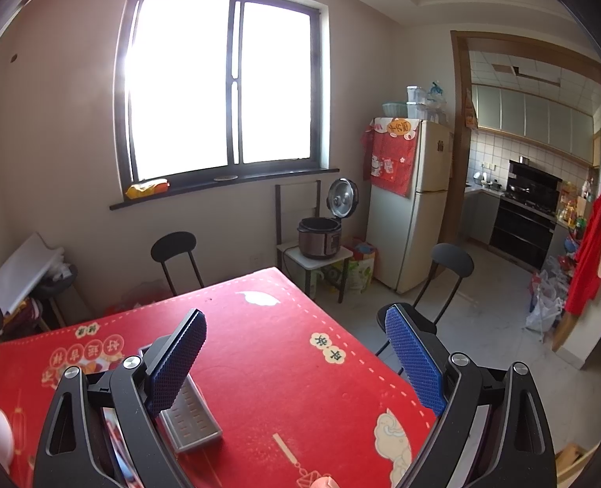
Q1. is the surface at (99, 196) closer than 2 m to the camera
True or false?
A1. true

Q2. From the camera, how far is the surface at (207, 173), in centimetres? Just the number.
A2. 138.2

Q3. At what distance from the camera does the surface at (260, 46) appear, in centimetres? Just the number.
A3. 121.2

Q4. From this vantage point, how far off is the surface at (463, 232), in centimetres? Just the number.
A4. 269.8

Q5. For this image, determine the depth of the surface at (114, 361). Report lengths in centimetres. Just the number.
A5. 42.6

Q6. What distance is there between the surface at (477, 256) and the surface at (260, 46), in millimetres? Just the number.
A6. 3146

